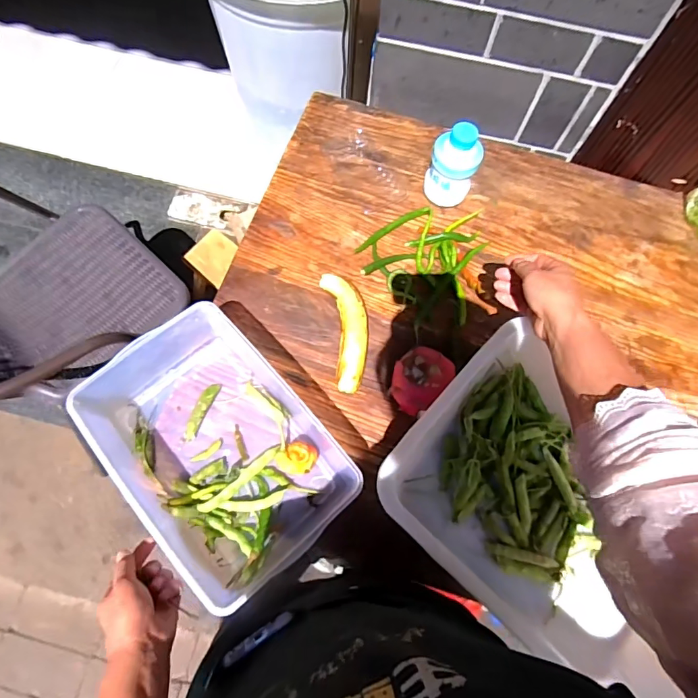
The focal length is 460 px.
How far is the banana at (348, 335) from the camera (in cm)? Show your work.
Endpoints: (330, 273), (353, 394)
Actual size: about 18.4 cm
Size in pixels = sqrt((353 - 330)^2 + (394 - 273)^2) = 123 px
Depth = focal length * actual size / size in pixels = 460 * 18.4 / 123 = 68.8 cm
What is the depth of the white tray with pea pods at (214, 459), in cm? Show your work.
Endpoints: (122, 349), (297, 560)
Actual size: about 34.8 cm
Size in pixels = sqrt((297 - 122)^2 + (560 - 349)^2) = 274 px
Depth = focal length * actual size / size in pixels = 460 * 34.8 / 274 = 58.4 cm
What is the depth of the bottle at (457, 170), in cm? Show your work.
Endpoints: (471, 122), (434, 204)
Actual size: about 14.6 cm
Size in pixels = sqrt((471 - 434)^2 + (204 - 122)^2) = 90 px
Depth = focal length * actual size / size in pixels = 460 * 14.6 / 90 = 74.6 cm
